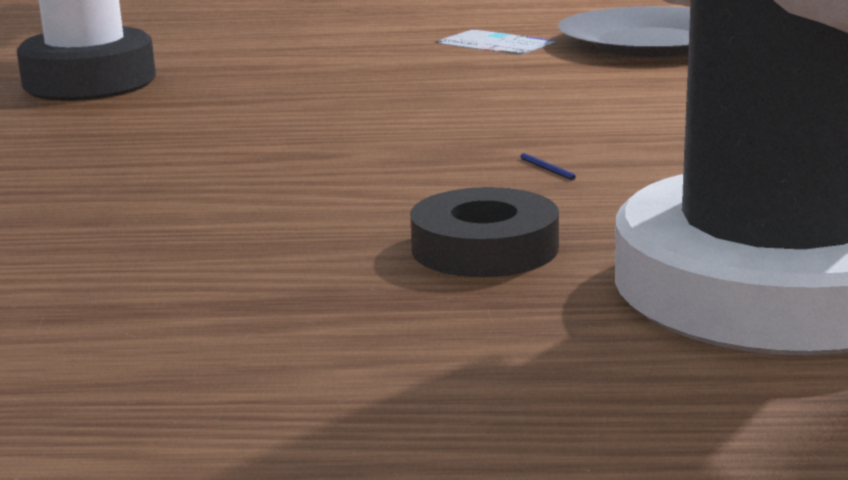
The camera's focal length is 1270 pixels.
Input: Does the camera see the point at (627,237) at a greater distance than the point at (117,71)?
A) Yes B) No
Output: B) No
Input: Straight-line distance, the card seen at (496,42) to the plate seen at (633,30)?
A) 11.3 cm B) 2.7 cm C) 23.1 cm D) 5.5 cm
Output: A) 11.3 cm
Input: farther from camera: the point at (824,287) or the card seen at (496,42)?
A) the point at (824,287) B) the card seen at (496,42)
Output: B) the card seen at (496,42)
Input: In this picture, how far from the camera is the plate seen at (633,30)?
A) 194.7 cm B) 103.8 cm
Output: B) 103.8 cm
